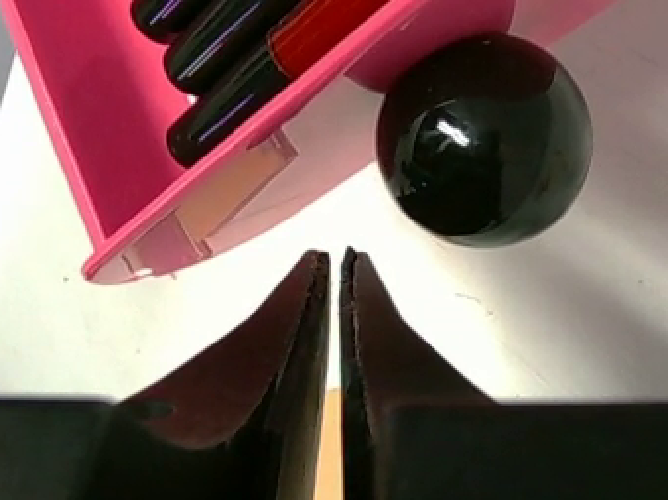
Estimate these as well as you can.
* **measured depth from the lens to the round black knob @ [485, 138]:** 10.8 cm
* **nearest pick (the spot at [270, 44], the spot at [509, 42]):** the spot at [509, 42]
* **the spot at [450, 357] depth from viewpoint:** 27.4 cm
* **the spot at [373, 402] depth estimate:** 7.8 cm
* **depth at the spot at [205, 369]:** 9.1 cm
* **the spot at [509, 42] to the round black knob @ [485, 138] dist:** 1.7 cm
